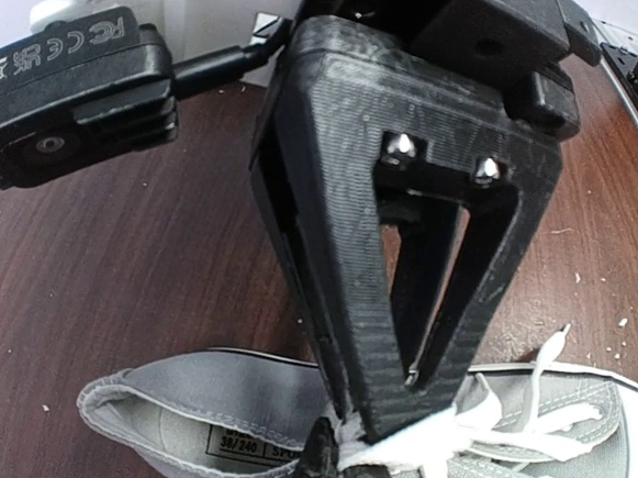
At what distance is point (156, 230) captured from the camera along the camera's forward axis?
0.711 ft

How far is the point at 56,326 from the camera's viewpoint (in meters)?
0.18

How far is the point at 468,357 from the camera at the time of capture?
77mm

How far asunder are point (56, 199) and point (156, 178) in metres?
0.09

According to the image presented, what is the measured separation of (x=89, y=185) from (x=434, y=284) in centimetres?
25.8

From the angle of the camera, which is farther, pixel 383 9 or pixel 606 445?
pixel 606 445

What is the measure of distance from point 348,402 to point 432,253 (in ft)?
0.16

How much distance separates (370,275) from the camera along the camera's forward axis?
6.6cm

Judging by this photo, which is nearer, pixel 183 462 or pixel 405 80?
pixel 405 80

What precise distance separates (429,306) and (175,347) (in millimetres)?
136

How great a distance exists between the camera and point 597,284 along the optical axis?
177 mm

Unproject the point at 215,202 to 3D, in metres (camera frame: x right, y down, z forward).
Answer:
(-0.064, -0.023, 0.224)

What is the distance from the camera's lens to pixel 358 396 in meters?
0.07

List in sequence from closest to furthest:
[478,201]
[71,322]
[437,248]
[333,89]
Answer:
[333,89]
[478,201]
[437,248]
[71,322]

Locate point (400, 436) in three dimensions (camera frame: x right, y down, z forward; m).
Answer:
(0.018, 0.045, 0.074)

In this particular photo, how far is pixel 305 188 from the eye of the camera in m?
0.07

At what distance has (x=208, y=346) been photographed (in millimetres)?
176

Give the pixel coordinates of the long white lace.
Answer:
(477, 435)
